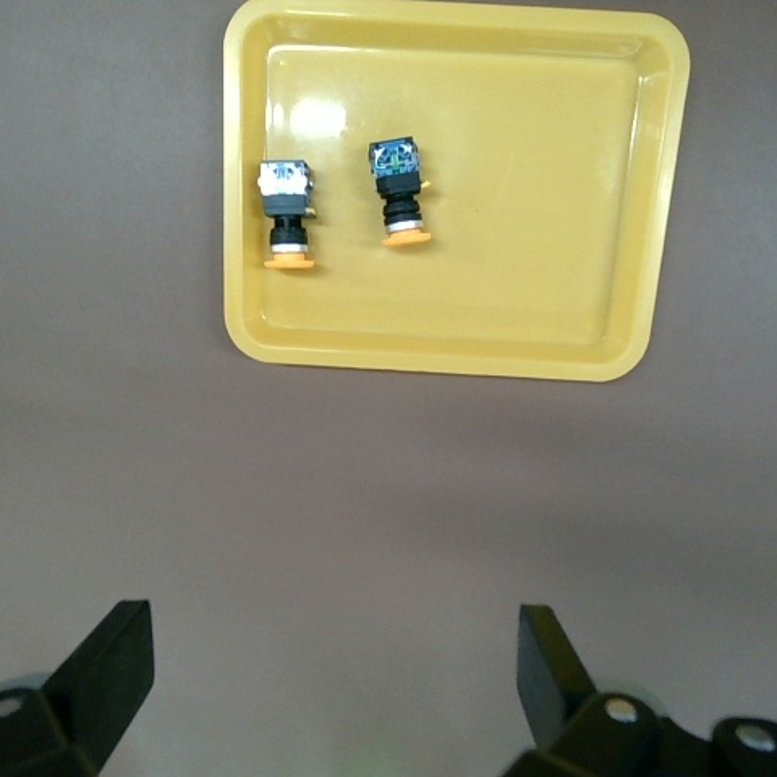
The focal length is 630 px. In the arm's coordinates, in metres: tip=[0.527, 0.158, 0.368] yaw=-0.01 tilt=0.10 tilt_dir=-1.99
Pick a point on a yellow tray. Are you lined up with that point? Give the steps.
Yellow tray: pixel (541, 195)
Spot straight below the gripper: (382, 371)
Error right in the picture ≈ 0.127 m
Error up in the picture ≈ 0.141 m
Picture right, in the arm's axes = (cos(yaw), sin(yaw)) = (cos(-0.01), sin(-0.01)) = (1.000, -0.010)
Picture up, in the arm's axes = (-sin(yaw), cos(yaw)) = (0.010, 1.000)
Move = error right × picture right + error up × picture up = 0.127 × (1.000, -0.010) + 0.141 × (0.010, 1.000) = (0.128, 0.140) m
Goal = tip + move = (0.527, 0.158) + (0.128, 0.140) = (0.655, 0.298) m
Distance to move = √(0.128² + 0.140²) = 0.190 m
Lined up (within 0.02 m)? 0.190 ≥ 0.02, so no
